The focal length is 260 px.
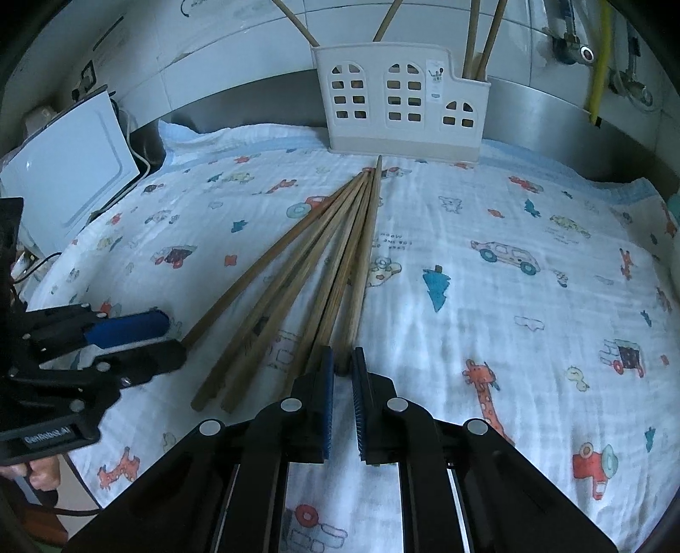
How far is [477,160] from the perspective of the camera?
25.7 cm

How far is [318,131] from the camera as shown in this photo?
336 mm

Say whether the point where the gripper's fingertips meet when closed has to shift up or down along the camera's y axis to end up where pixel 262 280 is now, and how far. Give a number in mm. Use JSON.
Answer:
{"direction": "up", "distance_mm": 42}

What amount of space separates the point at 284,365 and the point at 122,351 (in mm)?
87

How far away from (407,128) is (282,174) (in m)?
0.15

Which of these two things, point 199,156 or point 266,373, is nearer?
point 266,373

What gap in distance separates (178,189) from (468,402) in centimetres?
41.0

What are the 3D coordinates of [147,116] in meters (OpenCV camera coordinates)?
(-0.442, -0.399, 0.380)

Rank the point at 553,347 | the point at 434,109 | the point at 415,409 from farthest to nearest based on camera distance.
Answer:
the point at 434,109 → the point at 553,347 → the point at 415,409

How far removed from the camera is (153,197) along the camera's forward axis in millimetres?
317

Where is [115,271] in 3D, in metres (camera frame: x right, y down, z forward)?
(-0.242, -0.019, 0.207)

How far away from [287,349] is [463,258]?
0.12 metres

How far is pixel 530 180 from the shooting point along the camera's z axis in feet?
0.76

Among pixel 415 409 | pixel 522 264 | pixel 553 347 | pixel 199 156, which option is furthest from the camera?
pixel 199 156

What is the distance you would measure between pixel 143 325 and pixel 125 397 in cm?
5.4

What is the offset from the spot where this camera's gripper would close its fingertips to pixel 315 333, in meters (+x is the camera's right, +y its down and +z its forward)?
(-0.013, -0.013, 0.010)

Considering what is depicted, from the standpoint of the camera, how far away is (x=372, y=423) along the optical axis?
0.07m

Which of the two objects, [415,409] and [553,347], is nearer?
[415,409]

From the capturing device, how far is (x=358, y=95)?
22.8cm

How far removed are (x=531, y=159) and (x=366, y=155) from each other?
9.72 inches

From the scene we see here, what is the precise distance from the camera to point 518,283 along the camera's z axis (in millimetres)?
143

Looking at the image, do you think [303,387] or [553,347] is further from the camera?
[553,347]

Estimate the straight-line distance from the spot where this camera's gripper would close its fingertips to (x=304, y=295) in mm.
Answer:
48

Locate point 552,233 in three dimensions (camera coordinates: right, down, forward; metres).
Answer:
(0.188, -0.049, 0.170)

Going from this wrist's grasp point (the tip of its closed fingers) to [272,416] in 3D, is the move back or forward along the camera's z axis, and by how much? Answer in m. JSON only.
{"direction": "back", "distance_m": 0.059}

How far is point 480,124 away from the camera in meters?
0.22

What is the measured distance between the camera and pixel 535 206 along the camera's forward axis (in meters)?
0.20
